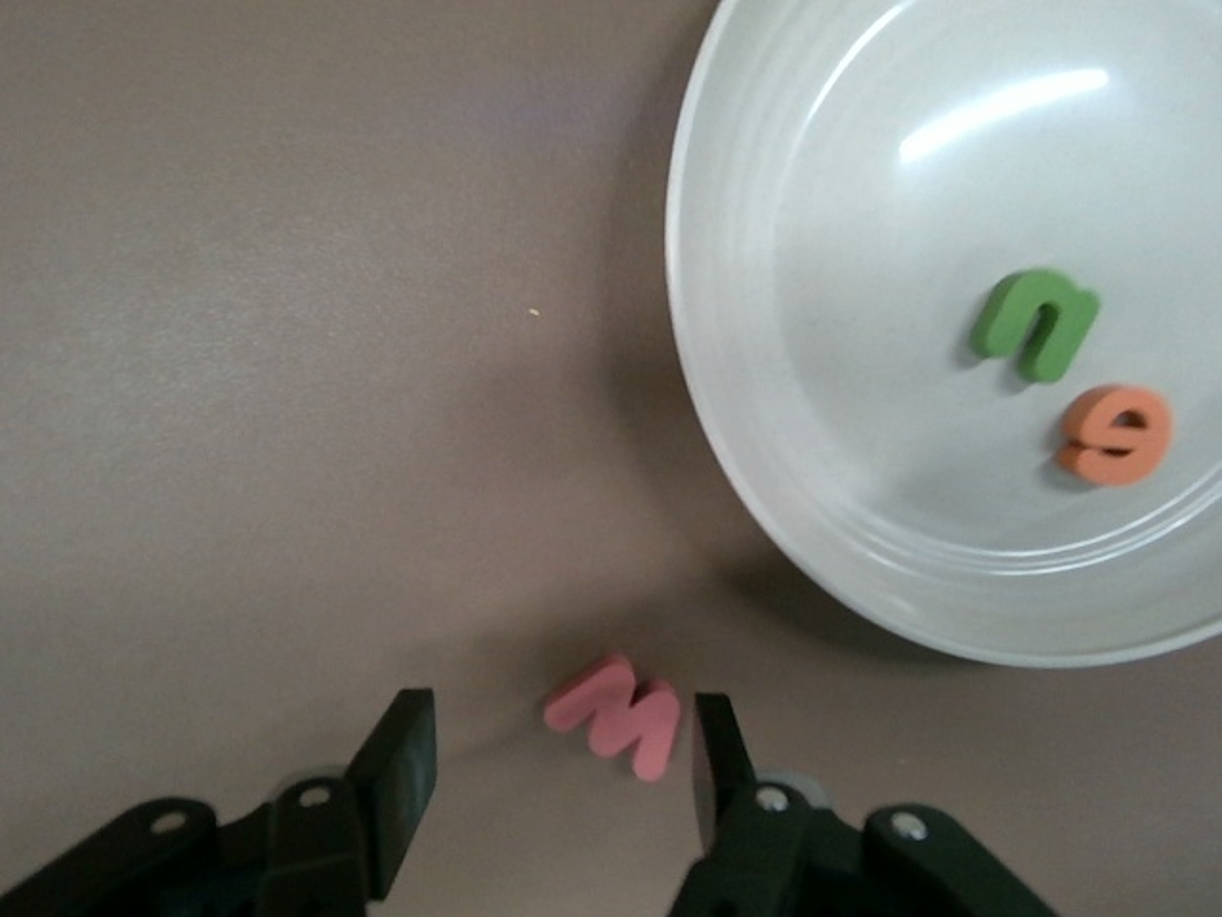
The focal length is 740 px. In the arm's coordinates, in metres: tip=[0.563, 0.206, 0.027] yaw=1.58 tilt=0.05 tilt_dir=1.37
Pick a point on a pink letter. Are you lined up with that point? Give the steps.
Pink letter: pixel (615, 715)
Going straight down, the gripper lands at: (568, 681)
Error right in the picture ~ 0.013 m
Error up in the picture ~ -0.008 m
Picture right, in the arm's axes = (cos(yaw), sin(yaw)) = (cos(1.58), sin(1.58)) = (-0.009, 1.000)
Picture up, in the arm's axes = (-sin(yaw), cos(yaw)) = (-1.000, -0.009)
Move = error right * picture right + error up * picture up = 0.013 * (-0.009, 1.000) + (-0.008) * (-1.000, -0.009) = (0.008, 0.013) m
Target = tip + move = (0.563, 0.206) + (0.008, 0.013) = (0.571, 0.219) m
Length of the move = sqrt(0.008**2 + 0.013**2) = 0.015 m
Lined up (within 0.02 m)? 0.015 < 0.02, so yes
